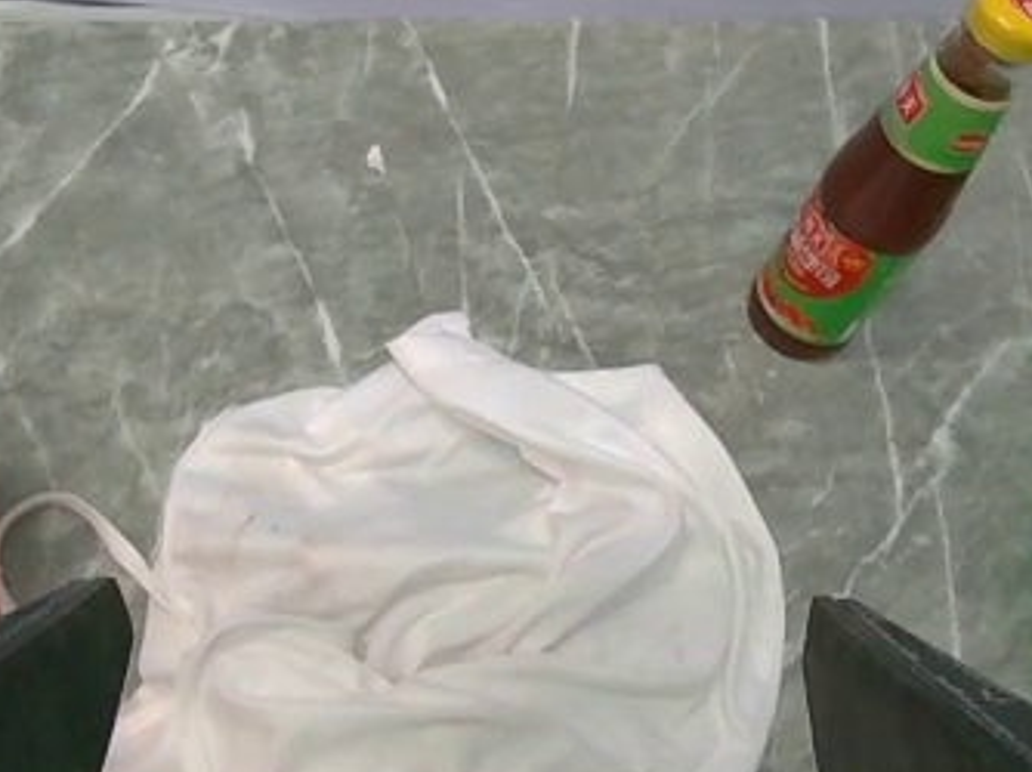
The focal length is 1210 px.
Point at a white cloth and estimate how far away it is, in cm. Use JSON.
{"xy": [443, 721], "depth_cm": 41.2}
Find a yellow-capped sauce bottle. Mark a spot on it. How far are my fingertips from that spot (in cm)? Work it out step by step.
Where the fingertips would meet: pixel (463, 618), depth ≈ 14.9 cm
Yellow-capped sauce bottle: pixel (882, 196), depth ≈ 47.2 cm
Forward = object depth − fingertip depth = 47.2 − 14.9 = 32.3 cm
Right of the fingertips ≈ 15.1 cm
Down from the fingertips ≈ -12.7 cm
Distance = √(forward² + right² + down²) = √(32.3² + 15.1² + (-12.7)²) = 37.8 cm
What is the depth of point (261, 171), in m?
0.544
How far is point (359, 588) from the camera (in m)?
0.434
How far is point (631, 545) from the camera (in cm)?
46.8
